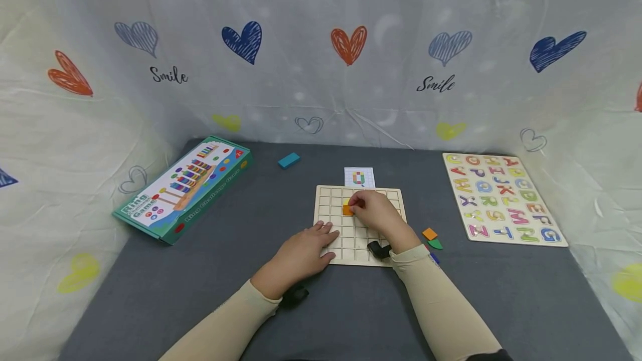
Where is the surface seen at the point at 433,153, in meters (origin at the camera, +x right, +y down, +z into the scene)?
(0.332, -0.089, 0.722)

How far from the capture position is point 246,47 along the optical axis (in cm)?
48.2

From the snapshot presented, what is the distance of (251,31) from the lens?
459 mm

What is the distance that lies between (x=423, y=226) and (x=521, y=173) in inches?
13.81

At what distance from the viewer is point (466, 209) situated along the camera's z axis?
58.8 cm

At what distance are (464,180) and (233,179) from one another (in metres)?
0.62

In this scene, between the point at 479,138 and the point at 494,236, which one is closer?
the point at 494,236

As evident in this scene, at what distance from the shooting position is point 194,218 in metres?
0.57

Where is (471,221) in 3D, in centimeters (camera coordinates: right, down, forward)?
(35.2, 10.9, 56.8)

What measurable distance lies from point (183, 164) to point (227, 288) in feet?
1.18

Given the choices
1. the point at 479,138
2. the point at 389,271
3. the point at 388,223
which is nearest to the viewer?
the point at 388,223

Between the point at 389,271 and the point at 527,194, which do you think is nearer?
the point at 389,271

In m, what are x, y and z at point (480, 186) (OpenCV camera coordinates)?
(0.413, 0.020, 0.627)

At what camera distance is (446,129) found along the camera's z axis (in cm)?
66.0

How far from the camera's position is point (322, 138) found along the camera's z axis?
72.2 centimetres

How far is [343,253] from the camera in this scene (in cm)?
52.3

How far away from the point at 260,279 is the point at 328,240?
15.8 cm

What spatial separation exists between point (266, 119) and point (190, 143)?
0.910 ft

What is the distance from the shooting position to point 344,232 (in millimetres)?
552

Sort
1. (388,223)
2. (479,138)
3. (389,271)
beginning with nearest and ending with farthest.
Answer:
(388,223) → (389,271) → (479,138)

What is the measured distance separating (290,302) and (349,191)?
31.5 centimetres

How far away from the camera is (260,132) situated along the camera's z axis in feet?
2.33

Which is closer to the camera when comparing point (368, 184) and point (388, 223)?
point (388, 223)
